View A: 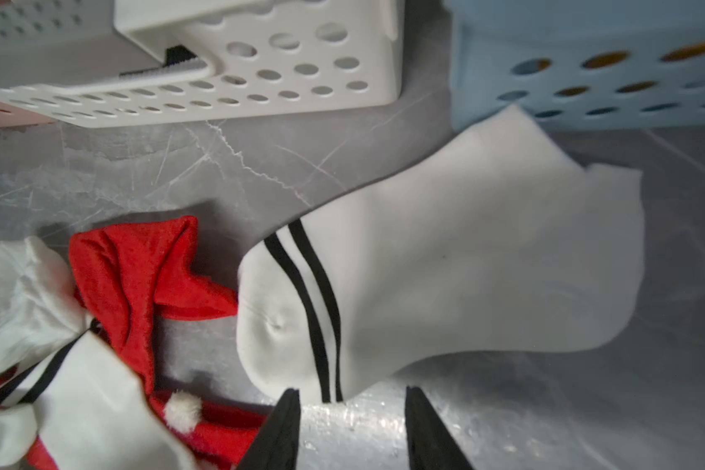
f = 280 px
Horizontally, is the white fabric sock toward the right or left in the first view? Right.
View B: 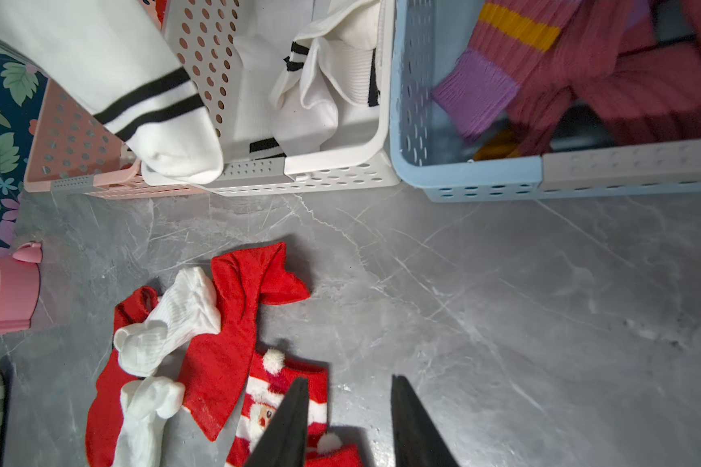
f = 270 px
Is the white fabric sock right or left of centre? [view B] Left.
